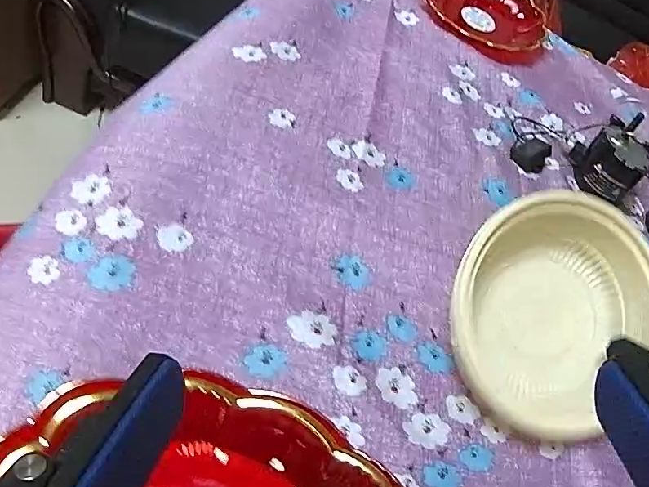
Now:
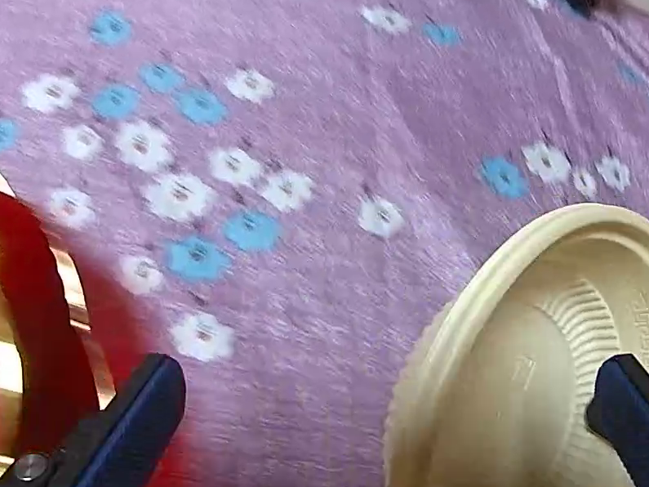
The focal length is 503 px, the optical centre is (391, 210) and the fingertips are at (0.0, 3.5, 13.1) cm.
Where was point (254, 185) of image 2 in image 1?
[475, 424]
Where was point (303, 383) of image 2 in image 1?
out of view
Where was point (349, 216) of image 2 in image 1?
[533, 447]
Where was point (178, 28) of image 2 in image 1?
[407, 280]
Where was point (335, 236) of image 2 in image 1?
[525, 461]
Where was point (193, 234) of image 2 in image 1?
[438, 459]
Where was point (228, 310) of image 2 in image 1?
out of view
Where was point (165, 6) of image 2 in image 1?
[394, 257]
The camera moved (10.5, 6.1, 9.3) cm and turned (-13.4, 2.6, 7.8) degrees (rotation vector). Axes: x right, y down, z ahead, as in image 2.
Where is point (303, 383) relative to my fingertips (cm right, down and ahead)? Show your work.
Match in image 1: out of view, so can't triangulate
Estimated depth ~ 17.1 cm
Right of the camera ~ -3.2 cm
Down from the camera ~ 6.2 cm
From the fingertips = (right, down, depth) - fingertips = (-3.2, 6.2, 17.1) - (0.0, 3.5, 13.1) = (-3.2, 2.7, 4.0) cm
Between the fingers? no
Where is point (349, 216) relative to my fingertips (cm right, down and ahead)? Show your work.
Match in image 1: (533, 447)
Lens distortion: too large to triangulate
Estimated depth ~ 20.8 cm
Right of the camera = (x - centre x) * depth / focal length = (349 - 391) * 20.8 / 503 = -1.7 cm
Down from the camera = (y - centre y) * depth / focal length = (216 - 210) * 20.8 / 503 = 0.2 cm
From the fingertips = (right, down, depth) - fingertips = (-1.7, 0.2, 20.8) - (0.0, 3.5, 13.1) = (-1.7, -3.3, 7.7) cm
Between the fingers? no
